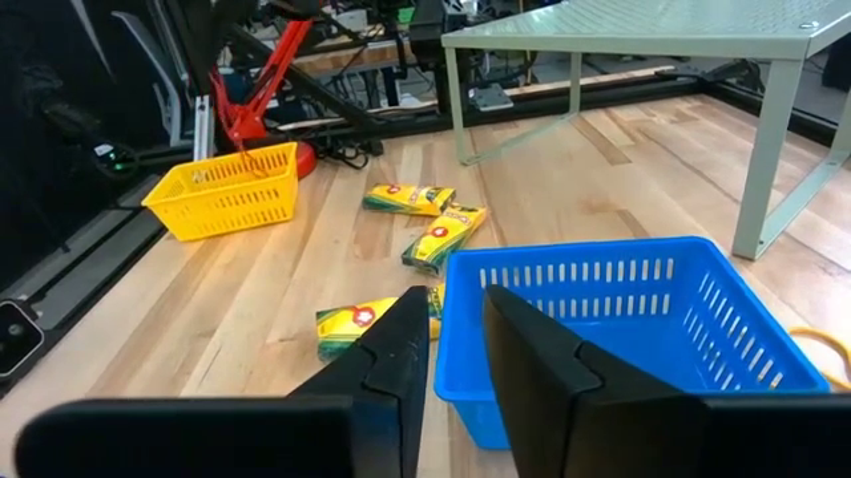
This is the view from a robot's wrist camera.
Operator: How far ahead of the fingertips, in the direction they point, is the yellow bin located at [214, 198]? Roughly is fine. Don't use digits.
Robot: thirty-three centimetres
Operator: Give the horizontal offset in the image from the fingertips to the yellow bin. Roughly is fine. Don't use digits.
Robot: twenty-three centimetres left
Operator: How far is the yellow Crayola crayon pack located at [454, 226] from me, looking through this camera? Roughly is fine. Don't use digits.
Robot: thirty-eight centimetres
